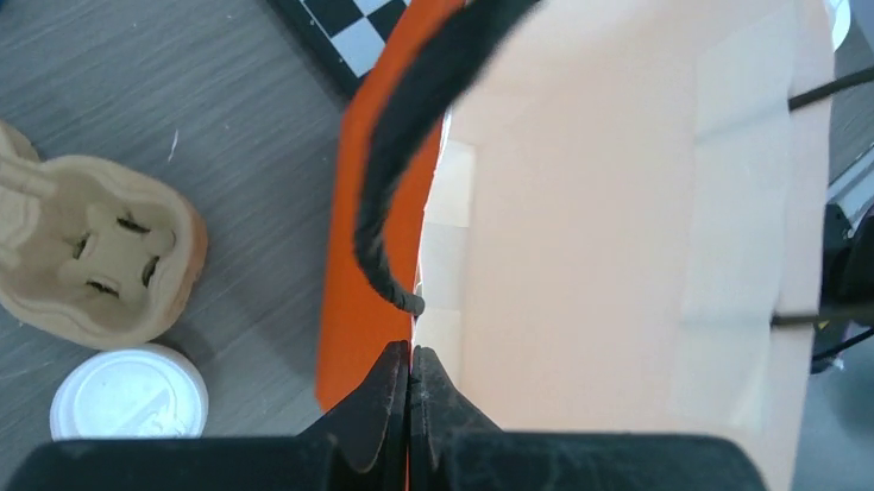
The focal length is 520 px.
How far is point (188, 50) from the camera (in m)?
0.40
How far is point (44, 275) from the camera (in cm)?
31.9
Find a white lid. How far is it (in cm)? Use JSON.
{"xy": [131, 395], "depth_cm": 34.6}
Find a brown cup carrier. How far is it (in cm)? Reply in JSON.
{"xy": [77, 237], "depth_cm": 33.3}
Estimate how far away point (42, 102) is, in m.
0.37
